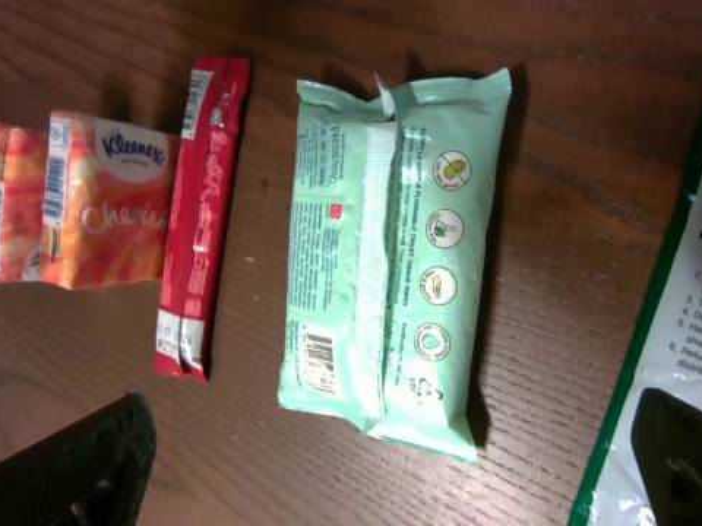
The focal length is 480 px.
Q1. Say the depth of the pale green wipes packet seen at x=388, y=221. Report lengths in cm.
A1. 16.2 centimetres

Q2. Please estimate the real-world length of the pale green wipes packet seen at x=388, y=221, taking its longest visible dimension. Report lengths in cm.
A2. 12.6 centimetres

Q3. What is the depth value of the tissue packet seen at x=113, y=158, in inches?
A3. 7.9 inches

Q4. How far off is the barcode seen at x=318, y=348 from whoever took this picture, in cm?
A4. 17.9 centimetres

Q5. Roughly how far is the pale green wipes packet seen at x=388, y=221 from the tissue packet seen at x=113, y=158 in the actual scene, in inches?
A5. 5.0 inches

